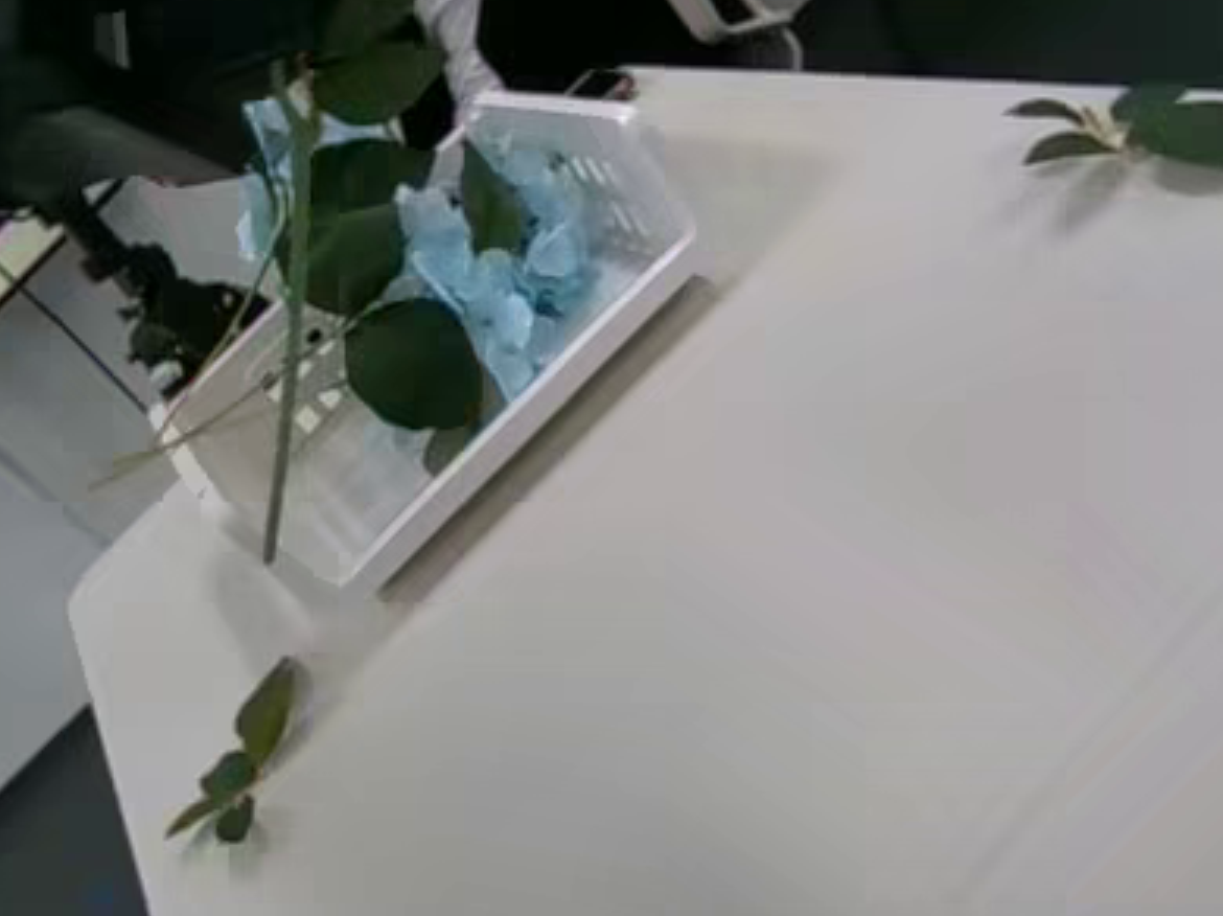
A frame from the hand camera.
Q1. Which way, left or right in the camera view, would the leaf sprig at pixel [1164, 120] need to slide to close the horizontal gap with the long green leaf at pixel [377, 86]? Answer in JSON.
A1. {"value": "left"}

Q2. Measuring distance in pixels from the image's bottom edge, which of the leaf sprig at pixel [1164, 120] or the dark leaf at pixel [424, 365] is closer? Answer in JSON.
A2. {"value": "the dark leaf"}

Q3. After a quarter turn to the left, which edge would the leaf sprig at pixel [1164, 120] be closer to, the top or bottom? Answer in JSON.
A3. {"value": "top"}

Q4. Would rotating the camera to the left push the dark leaf at pixel [424, 365] further from the centre of view? Answer in JSON.
A4. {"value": "no"}

Q5. If someone viewed this photo upside down, would the dark leaf at pixel [424, 365] look lower than the long green leaf at pixel [377, 86] to them? Answer in JSON.
A5. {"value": "no"}

Q6. A time-of-flight sensor at the camera times light round trips. Which gives the longer round trip: the leaf sprig at pixel [1164, 120] or the long green leaf at pixel [377, 86]? Answer in JSON.
A6. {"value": "the leaf sprig"}

